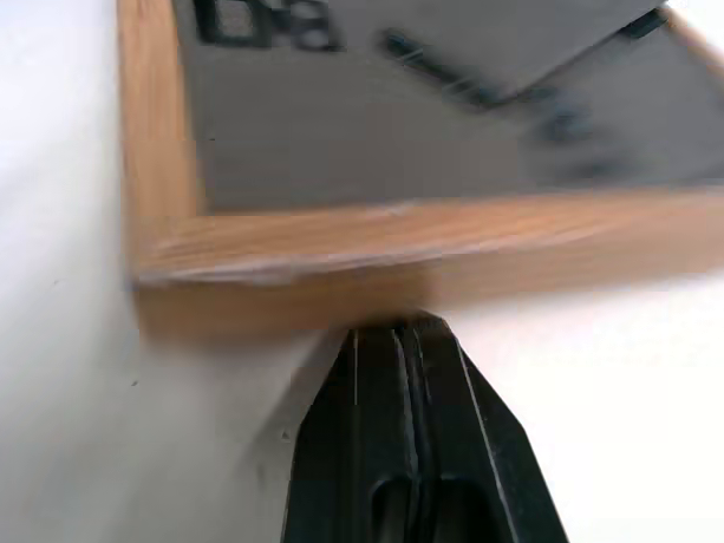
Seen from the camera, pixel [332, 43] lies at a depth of 0.10 meters.
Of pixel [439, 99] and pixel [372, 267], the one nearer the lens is pixel [372, 267].
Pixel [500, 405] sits 0.07 meters from the camera.
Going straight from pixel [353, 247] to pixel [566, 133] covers 0.06 meters.
